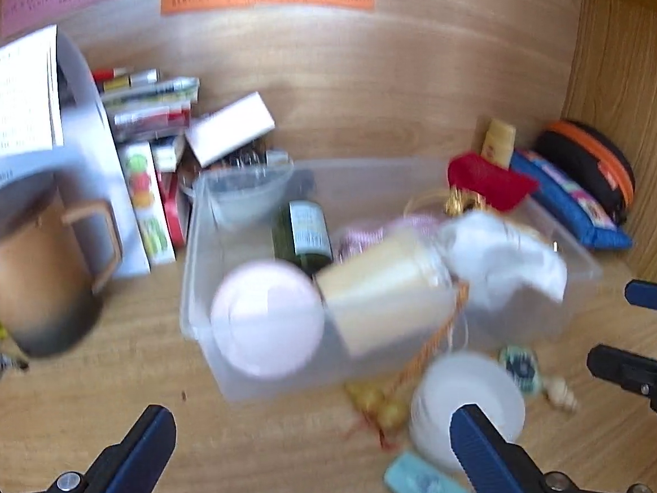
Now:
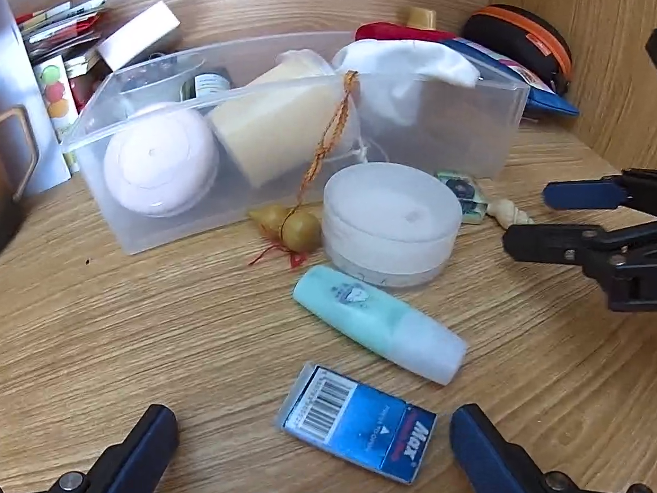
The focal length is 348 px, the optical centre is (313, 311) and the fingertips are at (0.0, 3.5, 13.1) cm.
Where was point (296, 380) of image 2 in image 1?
out of view
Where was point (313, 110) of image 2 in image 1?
[424, 315]
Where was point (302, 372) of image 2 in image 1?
out of view
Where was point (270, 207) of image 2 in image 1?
[368, 386]
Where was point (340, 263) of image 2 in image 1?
[421, 451]
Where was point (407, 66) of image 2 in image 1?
[508, 262]
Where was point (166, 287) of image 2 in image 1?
[268, 446]
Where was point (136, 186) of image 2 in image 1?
[245, 349]
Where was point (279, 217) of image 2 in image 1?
[376, 401]
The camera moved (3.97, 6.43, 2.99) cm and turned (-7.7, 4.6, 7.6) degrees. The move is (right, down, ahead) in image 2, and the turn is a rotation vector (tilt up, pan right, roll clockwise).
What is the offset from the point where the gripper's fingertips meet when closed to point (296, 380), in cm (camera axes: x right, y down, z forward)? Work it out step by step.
Match in image 1: out of view, so can't triangulate
Estimated depth: about 12.0 cm
Right of the camera = (x - centre x) * depth / focal length = (296 - 313) * 12.0 / 348 = -0.6 cm
Down from the camera = (y - centre y) * depth / focal length = (380 - 311) * 12.0 / 348 = 2.4 cm
Offset = (right, down, depth) - fingertips = (-0.6, 2.4, 12.0) - (0.0, 3.5, 13.1) = (-0.6, -1.1, -1.1) cm
Between the fingers? maybe
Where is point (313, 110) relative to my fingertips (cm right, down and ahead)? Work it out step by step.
Match in image 1: (424, 315)
Lens distortion: too large to triangulate
Estimated depth: about 13.9 cm
Right of the camera: about 0.0 cm
Down from the camera: about -9.1 cm
Offset = (right, down, depth) - fingertips = (0.0, -9.1, 13.9) - (0.0, 3.5, 13.1) = (0.0, -12.6, 0.8) cm
Between the fingers? no
